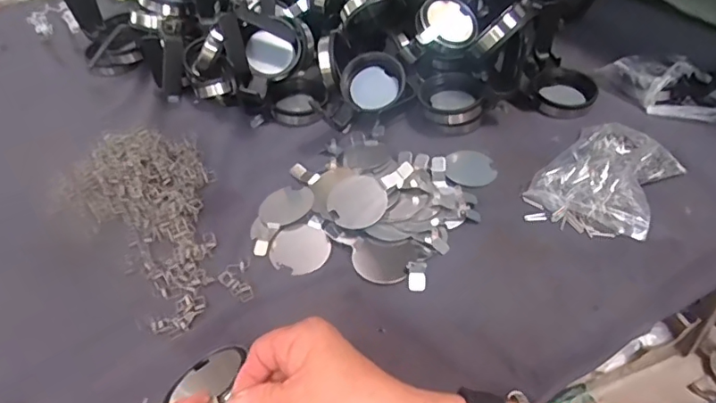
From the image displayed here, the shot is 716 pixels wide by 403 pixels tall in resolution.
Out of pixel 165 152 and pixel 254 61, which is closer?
pixel 165 152

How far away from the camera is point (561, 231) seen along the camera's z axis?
19.34 inches

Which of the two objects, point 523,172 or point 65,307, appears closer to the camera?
point 65,307

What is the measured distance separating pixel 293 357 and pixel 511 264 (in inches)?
9.03

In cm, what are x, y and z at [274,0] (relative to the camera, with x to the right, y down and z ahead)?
(-10.0, -24.2, 65.4)

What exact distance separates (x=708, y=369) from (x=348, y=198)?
2.450 ft

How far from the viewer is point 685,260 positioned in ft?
1.572

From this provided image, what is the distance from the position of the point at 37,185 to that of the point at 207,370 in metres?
0.324

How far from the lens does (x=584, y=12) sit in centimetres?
72.7

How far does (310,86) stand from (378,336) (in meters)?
0.345

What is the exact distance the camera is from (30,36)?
32.34 inches

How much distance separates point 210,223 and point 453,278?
232mm

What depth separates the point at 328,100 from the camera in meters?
0.646

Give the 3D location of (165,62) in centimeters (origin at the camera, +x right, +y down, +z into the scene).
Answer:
(-22.3, -16.1, 63.0)

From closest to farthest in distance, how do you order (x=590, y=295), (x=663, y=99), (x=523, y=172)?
(x=590, y=295)
(x=523, y=172)
(x=663, y=99)

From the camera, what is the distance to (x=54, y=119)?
645mm

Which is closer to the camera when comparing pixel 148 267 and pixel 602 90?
pixel 148 267

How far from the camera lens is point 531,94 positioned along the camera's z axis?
613 millimetres

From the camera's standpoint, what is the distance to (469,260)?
475mm

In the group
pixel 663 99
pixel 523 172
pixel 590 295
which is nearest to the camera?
pixel 590 295

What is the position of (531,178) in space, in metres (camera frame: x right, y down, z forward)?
(0.170, -0.022, 0.534)

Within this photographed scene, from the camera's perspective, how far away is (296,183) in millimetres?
553

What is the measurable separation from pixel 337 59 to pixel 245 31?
0.355ft
